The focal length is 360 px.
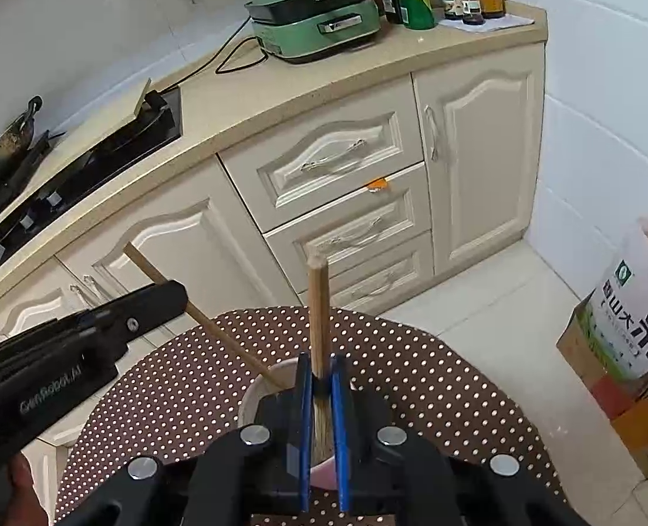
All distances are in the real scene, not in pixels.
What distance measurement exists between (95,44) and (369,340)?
1.110m

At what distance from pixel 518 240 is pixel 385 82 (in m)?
0.858

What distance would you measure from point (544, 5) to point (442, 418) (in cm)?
89.3

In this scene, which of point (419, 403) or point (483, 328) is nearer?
point (419, 403)

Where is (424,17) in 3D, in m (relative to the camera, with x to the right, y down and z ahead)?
(0.232, -0.565, 0.671)

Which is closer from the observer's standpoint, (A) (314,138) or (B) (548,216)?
(A) (314,138)

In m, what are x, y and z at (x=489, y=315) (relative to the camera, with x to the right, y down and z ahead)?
(0.524, 0.161, 1.053)

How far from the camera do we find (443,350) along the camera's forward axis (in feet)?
1.048

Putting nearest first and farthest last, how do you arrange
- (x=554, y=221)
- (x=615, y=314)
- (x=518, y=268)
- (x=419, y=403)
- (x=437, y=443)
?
(x=437, y=443), (x=419, y=403), (x=615, y=314), (x=554, y=221), (x=518, y=268)

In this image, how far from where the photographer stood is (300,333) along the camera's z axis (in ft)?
1.231

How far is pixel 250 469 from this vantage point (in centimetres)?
6.8

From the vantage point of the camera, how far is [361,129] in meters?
0.676

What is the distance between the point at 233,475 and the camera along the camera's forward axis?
0.063 meters

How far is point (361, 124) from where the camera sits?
665mm

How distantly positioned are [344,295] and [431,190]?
371 millimetres

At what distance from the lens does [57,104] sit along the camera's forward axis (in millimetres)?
835

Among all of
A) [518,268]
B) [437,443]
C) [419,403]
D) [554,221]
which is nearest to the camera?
[437,443]

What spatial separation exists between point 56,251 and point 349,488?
75.2 cm

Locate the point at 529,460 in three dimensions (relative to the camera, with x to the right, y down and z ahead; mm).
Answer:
(169, 159, 228)

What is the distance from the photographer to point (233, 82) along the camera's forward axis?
0.745 meters

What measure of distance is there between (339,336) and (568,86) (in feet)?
2.705

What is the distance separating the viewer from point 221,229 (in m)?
0.714

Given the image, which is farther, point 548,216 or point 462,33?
point 548,216
